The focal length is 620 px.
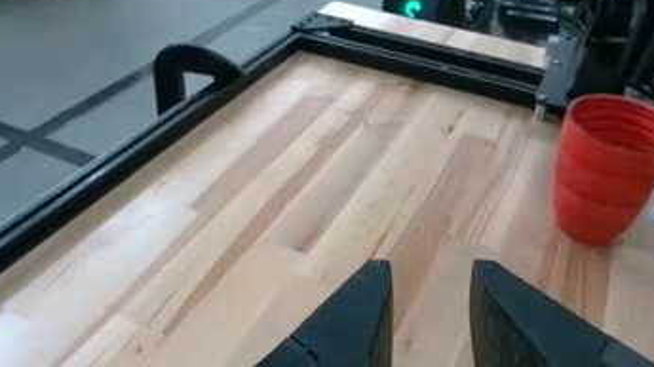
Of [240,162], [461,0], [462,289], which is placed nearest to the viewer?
[462,289]

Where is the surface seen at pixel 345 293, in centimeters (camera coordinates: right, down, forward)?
(0.3, 1.6, 8.8)

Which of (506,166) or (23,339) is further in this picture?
(506,166)

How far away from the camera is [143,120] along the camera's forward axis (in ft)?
7.520

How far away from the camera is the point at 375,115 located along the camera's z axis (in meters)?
0.665

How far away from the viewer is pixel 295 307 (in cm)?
43.8

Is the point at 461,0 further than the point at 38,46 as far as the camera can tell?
No

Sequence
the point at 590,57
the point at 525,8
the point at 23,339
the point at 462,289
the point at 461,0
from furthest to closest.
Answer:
the point at 525,8, the point at 461,0, the point at 590,57, the point at 462,289, the point at 23,339

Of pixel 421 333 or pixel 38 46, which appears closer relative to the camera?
pixel 421 333

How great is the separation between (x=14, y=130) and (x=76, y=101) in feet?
0.850

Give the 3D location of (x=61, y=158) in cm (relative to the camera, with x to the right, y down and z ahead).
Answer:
(-85.7, -8.1, 208.1)

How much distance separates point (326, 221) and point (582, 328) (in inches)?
17.40

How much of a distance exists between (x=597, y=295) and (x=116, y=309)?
349mm

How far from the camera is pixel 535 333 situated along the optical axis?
7.5 cm

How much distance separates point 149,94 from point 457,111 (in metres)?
1.984

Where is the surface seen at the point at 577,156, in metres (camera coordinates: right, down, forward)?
(0.190, -0.020, 0.453)

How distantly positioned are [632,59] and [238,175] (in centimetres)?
34.6

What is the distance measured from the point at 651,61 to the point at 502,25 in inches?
81.82

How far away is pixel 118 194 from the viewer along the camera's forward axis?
21.14 inches

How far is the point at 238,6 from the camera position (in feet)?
10.733

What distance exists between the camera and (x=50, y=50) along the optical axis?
108.29 inches

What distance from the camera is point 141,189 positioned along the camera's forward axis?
54.3cm

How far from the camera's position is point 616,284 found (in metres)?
0.461
